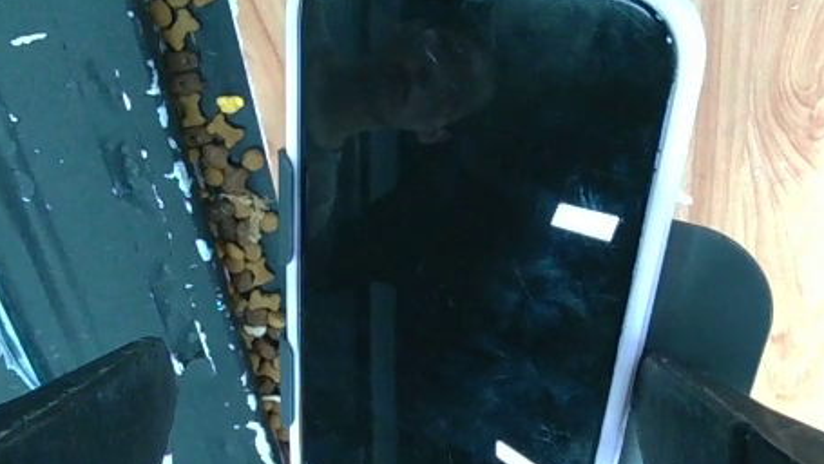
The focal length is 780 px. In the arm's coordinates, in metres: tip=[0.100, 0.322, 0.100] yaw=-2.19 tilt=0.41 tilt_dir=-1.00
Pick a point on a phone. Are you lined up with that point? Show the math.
Phone: pixel (479, 298)
Spot straight below the gripper: (395, 331)
Error right in the image ≈ 0.016 m
Error up in the image ≈ 0.010 m
Image right, in the arm's axes = (cos(yaw), sin(yaw)) = (cos(-2.19), sin(-2.19)) = (-0.580, -0.814)
Image up, in the arm's axes = (-sin(yaw), cos(yaw)) = (0.814, -0.580)
Move = error right × image right + error up × image up = 0.016 × (-0.580, -0.814) + 0.010 × (0.814, -0.580) = (-0.001, -0.019) m
Target = tip + move = (0.100, 0.322) + (-0.001, -0.019) = (0.099, 0.303) m
Distance to move = √((-0.001)² + (-0.019)²) = 0.019 m
Lined up (within 0.02 m)? 0.019 < 0.02, so yes
